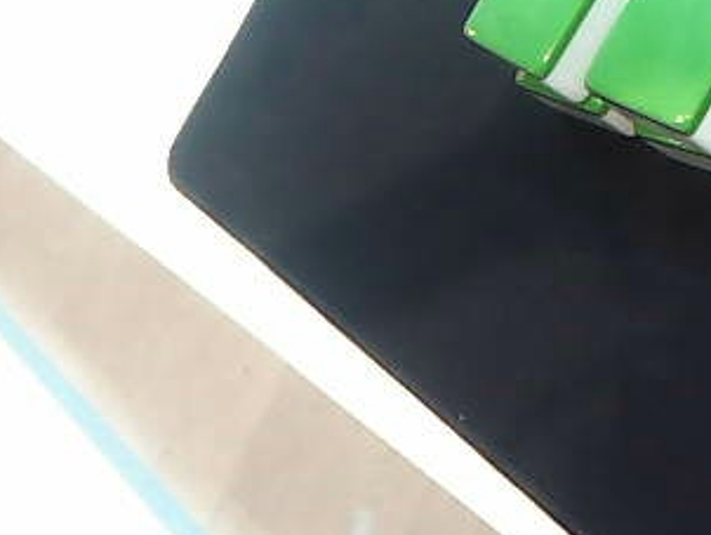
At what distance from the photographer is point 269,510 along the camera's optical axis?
35.3cm

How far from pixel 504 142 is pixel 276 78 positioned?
0.120m

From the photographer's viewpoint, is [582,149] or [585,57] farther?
[582,149]

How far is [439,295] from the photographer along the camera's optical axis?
0.315 metres

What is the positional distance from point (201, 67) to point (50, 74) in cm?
12.5

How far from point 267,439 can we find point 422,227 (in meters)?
0.091

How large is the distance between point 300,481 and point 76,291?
0.601 ft

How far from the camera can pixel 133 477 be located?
40.6 cm

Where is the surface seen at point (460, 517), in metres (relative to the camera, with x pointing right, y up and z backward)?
(0.029, -0.067, -0.296)

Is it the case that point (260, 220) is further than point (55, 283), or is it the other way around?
point (55, 283)

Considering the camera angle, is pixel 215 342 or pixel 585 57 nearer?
pixel 585 57

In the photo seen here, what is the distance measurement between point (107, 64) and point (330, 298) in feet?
0.699

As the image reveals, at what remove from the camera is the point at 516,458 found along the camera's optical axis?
28.1 cm

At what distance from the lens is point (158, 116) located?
458mm

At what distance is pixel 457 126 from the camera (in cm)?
32.8

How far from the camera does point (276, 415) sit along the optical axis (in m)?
0.365

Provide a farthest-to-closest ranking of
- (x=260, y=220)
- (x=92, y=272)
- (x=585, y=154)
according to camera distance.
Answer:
(x=92, y=272) > (x=260, y=220) > (x=585, y=154)

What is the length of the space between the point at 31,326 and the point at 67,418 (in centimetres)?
6.9

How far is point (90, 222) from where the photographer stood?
503 millimetres

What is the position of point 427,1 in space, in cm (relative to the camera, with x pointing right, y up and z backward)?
(2.4, 9.0, -35.4)

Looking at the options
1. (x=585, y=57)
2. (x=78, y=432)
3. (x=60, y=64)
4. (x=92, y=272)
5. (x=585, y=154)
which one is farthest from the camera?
(x=60, y=64)

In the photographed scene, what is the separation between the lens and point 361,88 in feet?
1.200

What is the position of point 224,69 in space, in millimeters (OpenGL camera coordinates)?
(-52, 78, -428)
